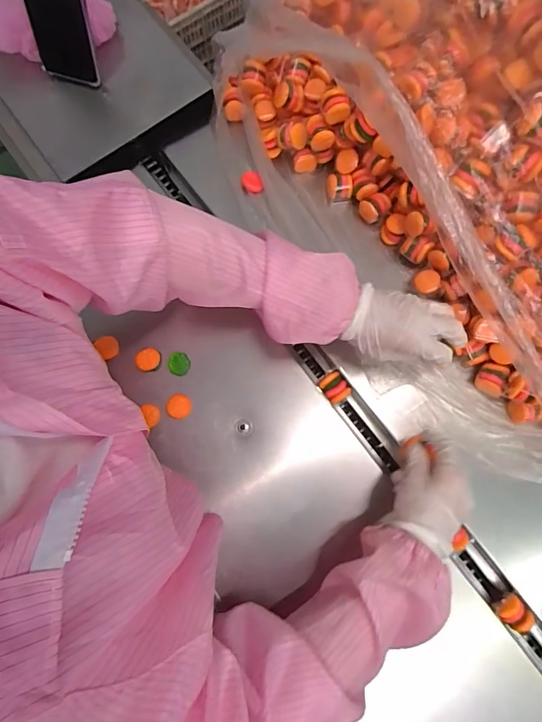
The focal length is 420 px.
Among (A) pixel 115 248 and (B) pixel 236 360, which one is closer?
(A) pixel 115 248

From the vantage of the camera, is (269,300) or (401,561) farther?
(269,300)

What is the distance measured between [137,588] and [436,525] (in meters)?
0.247

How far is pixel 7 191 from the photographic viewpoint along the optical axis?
0.934 ft

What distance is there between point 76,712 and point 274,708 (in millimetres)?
164

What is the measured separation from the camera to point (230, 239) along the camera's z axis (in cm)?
38.1

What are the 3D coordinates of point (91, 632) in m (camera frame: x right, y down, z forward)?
(-0.102, 0.153, 0.237)

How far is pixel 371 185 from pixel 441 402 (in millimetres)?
278

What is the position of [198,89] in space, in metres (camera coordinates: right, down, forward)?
(-0.096, -0.361, 0.557)

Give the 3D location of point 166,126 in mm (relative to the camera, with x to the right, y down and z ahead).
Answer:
(-140, -313, 560)

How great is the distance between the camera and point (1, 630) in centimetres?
19.3

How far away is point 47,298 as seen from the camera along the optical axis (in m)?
0.299

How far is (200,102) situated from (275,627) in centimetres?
60.6

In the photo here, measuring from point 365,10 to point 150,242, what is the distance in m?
0.390

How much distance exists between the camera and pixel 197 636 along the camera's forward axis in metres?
0.289

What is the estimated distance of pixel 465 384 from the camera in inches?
19.60

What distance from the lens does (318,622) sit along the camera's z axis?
35.7 cm

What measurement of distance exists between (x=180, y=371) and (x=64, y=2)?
1.593 feet

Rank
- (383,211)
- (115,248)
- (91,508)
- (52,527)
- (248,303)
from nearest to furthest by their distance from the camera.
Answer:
(52,527) < (91,508) < (115,248) < (248,303) < (383,211)

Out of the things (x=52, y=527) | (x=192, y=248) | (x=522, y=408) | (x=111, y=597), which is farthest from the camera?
(x=522, y=408)

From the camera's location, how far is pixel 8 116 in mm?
593

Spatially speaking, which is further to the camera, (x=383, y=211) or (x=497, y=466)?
(x=383, y=211)

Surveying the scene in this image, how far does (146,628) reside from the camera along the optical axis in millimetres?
296
